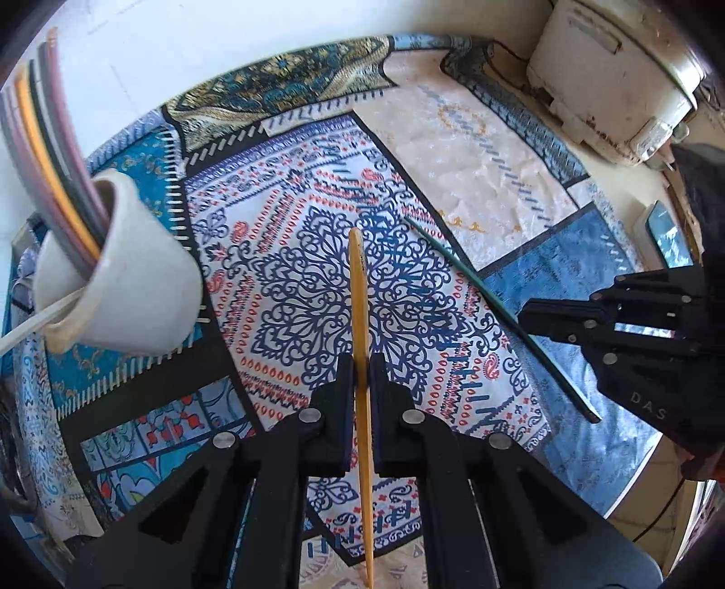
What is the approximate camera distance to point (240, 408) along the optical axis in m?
0.149

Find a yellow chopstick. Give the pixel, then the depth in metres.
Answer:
[357,290], 0.131 metres

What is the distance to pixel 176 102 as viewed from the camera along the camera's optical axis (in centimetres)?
17.0

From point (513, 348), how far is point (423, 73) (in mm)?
338

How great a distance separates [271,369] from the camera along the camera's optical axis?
158mm

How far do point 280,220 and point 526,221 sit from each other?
200mm

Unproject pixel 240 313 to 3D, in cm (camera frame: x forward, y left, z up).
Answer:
(16.6, 7.8, -1.4)

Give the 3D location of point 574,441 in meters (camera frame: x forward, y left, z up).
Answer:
(0.150, -0.169, -0.120)

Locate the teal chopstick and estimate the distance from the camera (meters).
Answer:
[476,281], 0.183 meters

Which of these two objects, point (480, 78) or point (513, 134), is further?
point (480, 78)

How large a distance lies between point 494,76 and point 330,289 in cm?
41.4

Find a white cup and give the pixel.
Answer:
[132,290]

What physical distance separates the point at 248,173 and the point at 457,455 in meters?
0.232

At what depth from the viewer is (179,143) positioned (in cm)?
21.4

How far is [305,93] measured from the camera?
243 mm

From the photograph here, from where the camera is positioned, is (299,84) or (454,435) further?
(299,84)

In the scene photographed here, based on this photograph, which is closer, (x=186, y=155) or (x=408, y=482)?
(x=408, y=482)

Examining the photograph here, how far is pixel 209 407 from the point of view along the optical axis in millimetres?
146

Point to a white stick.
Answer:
(32, 328)

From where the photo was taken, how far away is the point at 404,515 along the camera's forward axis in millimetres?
133

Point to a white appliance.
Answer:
(625,68)

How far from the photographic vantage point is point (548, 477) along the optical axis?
0.048 metres

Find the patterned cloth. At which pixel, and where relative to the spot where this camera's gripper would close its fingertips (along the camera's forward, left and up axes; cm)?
(476, 150), offset (9.8, -11.0, 17.1)
